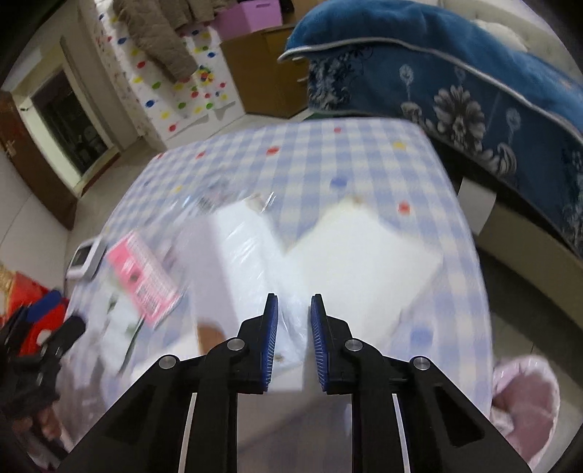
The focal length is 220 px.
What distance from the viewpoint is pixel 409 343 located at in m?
0.106

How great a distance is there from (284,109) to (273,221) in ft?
4.173

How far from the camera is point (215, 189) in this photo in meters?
0.220

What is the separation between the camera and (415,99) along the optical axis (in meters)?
0.273

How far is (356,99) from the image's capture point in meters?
0.357

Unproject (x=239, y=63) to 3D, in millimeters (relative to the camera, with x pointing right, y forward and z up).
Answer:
(-338, 1010, 1139)

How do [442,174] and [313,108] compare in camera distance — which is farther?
[313,108]

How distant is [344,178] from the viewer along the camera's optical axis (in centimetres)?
18.9

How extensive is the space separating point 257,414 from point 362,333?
0.076 metres

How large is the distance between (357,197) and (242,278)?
0.358 ft

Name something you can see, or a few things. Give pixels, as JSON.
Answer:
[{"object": "pink-lined bin", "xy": [524, 400]}]

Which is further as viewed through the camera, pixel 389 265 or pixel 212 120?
pixel 212 120

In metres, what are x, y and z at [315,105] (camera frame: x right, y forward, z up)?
(0.047, 0.419, 0.310)

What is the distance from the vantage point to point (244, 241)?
148mm

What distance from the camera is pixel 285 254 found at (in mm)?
148

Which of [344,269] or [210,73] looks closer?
[344,269]

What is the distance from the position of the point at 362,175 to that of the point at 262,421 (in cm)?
20.1

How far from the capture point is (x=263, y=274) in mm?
135
